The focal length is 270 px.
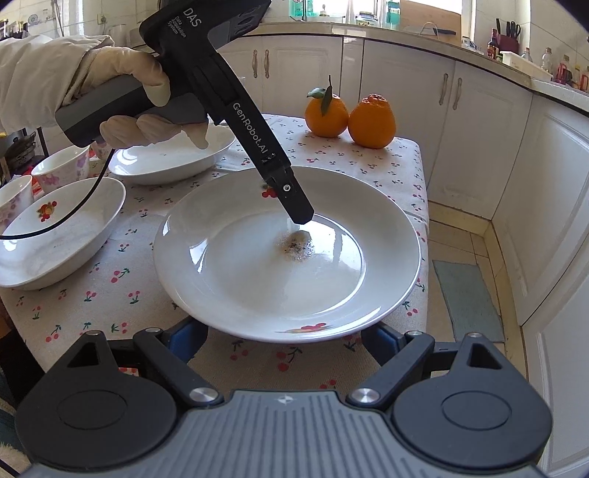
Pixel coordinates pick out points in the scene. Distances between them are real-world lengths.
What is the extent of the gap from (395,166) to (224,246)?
301mm

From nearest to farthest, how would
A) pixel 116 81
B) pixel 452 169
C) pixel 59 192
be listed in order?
pixel 116 81 < pixel 59 192 < pixel 452 169

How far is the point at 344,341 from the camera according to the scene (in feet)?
0.525

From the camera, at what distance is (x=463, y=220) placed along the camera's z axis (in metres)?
1.128

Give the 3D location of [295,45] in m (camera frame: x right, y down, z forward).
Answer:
(0.039, -0.888, 0.930)

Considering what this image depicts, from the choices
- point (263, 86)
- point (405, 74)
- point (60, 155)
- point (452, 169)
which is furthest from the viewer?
point (263, 86)

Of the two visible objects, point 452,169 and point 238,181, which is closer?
point 238,181

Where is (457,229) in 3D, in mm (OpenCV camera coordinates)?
(841, -116, 1152)

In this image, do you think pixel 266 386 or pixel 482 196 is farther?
pixel 482 196

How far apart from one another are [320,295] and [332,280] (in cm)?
1.3

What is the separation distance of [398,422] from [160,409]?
0.168 feet

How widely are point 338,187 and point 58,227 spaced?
307mm

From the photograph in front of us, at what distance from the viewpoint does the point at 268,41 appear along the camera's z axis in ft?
3.117

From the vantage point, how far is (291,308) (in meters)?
0.147

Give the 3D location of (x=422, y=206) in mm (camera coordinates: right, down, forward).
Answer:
(159, -55, 290)

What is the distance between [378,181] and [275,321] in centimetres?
25.6

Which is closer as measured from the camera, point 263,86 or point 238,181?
point 238,181

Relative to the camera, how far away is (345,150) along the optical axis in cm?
40.5

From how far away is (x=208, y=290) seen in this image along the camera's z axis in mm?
151

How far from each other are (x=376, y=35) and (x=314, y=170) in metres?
0.994

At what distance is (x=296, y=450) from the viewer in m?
0.041

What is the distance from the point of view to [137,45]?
3.839 feet

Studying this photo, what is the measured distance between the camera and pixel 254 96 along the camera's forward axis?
1.157 meters
